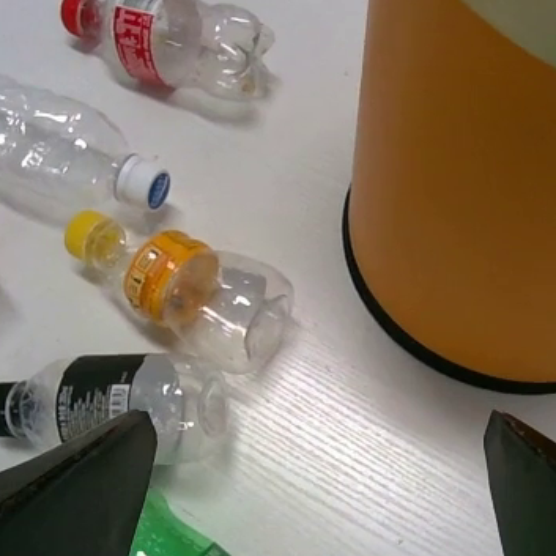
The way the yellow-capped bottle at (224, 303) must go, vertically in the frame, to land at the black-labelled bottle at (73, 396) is down.
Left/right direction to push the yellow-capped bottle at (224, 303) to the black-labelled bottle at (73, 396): left.
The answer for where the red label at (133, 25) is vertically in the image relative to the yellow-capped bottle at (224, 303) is up.
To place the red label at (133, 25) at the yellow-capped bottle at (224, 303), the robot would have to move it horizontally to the right in the image.
